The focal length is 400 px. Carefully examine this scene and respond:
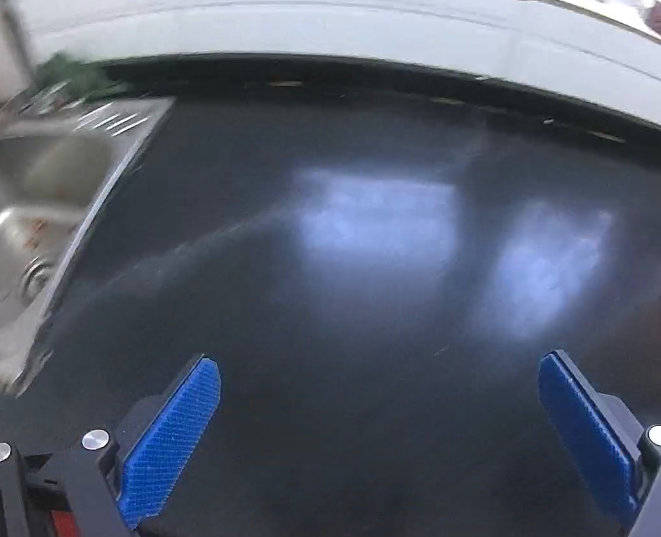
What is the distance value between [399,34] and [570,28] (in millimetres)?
219

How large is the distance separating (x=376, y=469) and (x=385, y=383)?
0.209 ft

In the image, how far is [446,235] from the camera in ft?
1.13

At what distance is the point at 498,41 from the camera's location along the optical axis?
39.6 cm

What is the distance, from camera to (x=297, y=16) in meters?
0.41

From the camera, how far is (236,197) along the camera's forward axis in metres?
0.37

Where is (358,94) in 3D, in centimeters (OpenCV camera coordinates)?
(3.2, -22.4, 47.3)

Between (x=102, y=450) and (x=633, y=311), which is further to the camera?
(x=633, y=311)

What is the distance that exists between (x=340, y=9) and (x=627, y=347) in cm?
48.1

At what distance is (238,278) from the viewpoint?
321mm

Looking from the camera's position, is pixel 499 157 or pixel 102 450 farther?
pixel 499 157

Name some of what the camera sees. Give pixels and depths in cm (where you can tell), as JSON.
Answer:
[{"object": "steel sink", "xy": [8, 220]}, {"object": "broad dark worktop", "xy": [406, 277], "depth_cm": 32.1}]

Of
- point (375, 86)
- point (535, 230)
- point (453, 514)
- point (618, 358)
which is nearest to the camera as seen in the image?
point (453, 514)

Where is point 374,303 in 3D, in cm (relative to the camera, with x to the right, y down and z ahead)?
(3.5, 2.8, 30.8)

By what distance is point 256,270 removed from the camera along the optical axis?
0.33 meters

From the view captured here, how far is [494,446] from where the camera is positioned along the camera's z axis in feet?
0.80

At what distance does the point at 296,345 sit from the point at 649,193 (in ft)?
1.56

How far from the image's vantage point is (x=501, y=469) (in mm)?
233
